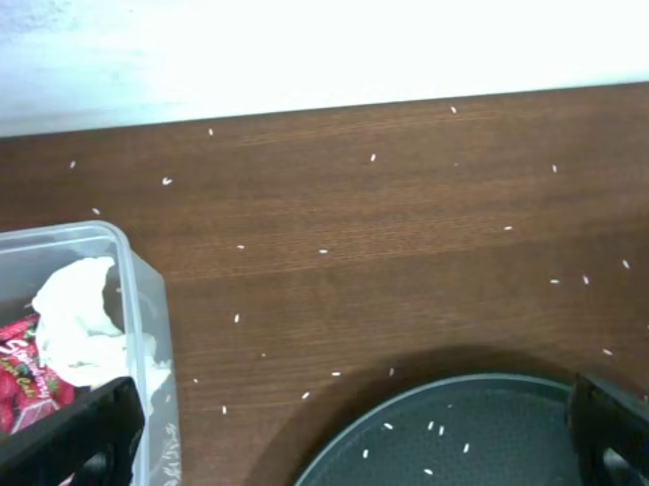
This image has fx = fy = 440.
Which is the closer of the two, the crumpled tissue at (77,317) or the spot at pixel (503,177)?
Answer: crumpled tissue at (77,317)
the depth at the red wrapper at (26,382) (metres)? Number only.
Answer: 0.335
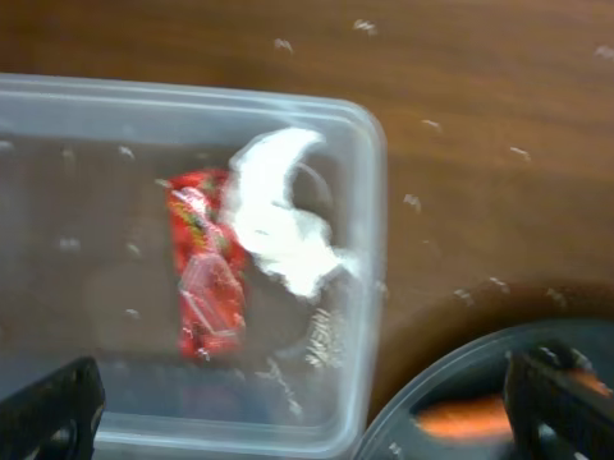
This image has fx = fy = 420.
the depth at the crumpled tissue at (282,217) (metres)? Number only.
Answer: 0.286
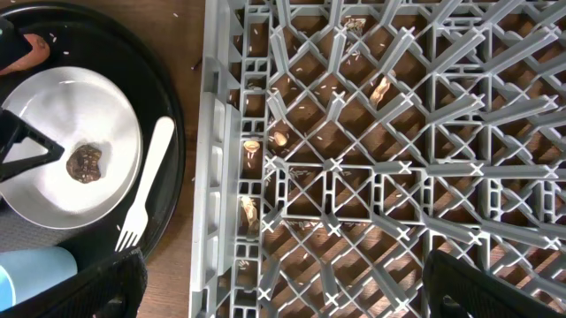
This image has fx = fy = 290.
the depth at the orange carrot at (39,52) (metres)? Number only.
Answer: 0.333
